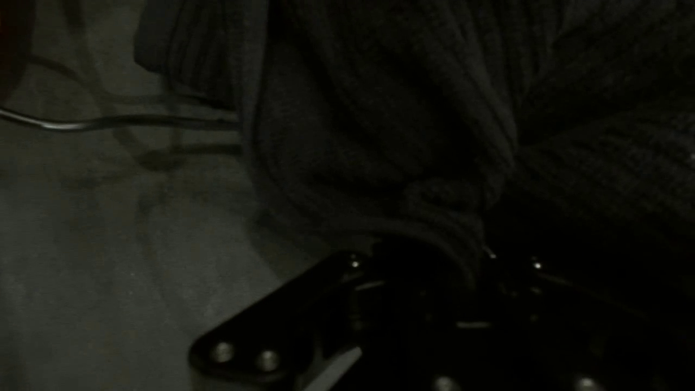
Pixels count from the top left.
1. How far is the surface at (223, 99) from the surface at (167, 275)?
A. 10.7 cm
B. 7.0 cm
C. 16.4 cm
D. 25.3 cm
A. 10.7 cm
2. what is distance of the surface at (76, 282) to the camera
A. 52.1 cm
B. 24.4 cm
B. 24.4 cm
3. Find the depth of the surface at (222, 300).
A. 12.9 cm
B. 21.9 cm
B. 21.9 cm
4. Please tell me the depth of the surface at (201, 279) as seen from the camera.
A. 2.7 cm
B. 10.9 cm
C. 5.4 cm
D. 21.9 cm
D. 21.9 cm
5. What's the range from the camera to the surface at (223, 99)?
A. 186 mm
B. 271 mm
A. 186 mm
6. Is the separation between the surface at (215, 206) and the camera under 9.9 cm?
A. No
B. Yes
A. No
